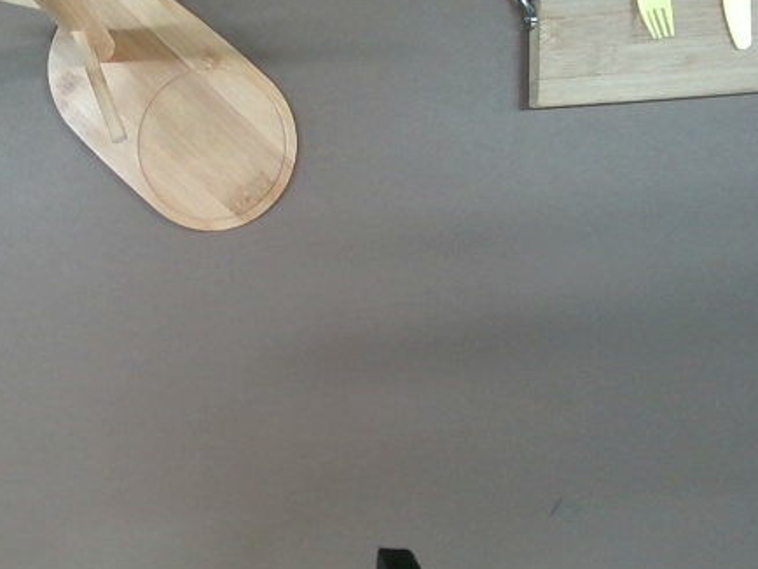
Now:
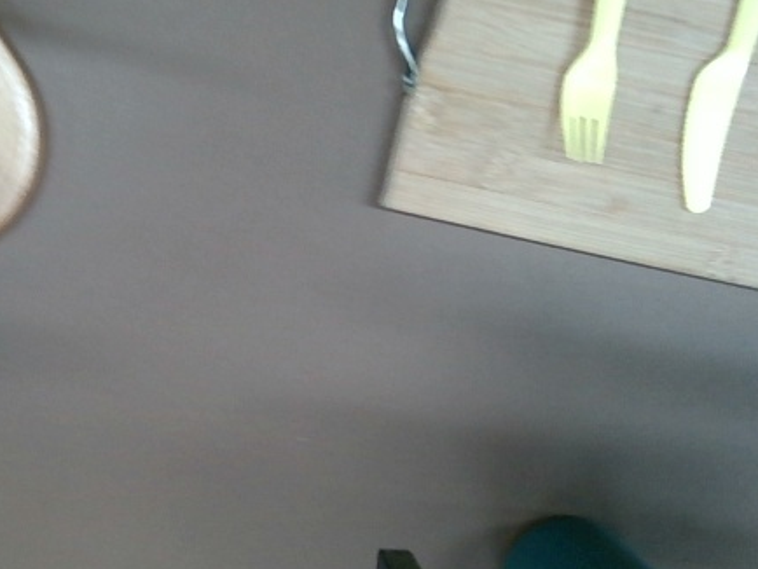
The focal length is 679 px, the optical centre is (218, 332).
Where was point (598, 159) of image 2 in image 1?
[671, 33]
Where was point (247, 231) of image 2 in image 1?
[444, 151]
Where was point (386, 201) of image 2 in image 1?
[534, 103]
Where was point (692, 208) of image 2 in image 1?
[740, 47]
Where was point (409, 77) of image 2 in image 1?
[532, 17]
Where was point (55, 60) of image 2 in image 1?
[291, 73]
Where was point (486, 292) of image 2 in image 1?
[612, 146]
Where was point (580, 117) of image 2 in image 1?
[652, 9]
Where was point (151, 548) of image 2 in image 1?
[426, 393]
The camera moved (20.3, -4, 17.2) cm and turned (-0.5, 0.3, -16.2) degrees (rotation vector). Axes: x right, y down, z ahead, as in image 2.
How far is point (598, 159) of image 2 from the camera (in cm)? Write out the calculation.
Match in image 1: (671, 33)
Lens distortion: small
With the camera's turn undone = (671, 33) rotated by (0.5, -0.3, 16.2) degrees = (733, 165)
Shift in x = 733 - 598 = 135 px
Pixels from centre = 733 - 218 = 515 px
Depth = (focal length * move right - pixels from centre * move ahead) / shift = (679 * 20.3 - 515 * 17.2) / 135 = (13783.7 - 8858) / 135 = 4925.7 / 135 = 36.5 cm
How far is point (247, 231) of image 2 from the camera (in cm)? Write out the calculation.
Match in image 1: (444, 151)
Lens distortion: small
With the camera's turn undone = (444, 151) rotated by (0.5, -0.3, 16.2) degrees = (483, 215)
Shift in x = 483 - 247 = 236 px
Pixels from centre = 483 - 218 = 265 px
Depth = (focal length * move right - pixels from centre * move ahead) / shift = (679 * 20.3 - 265 * 17.2) / 236 = (13783.7 - 4558) / 236 = 9225.7 / 236 = 39.1 cm
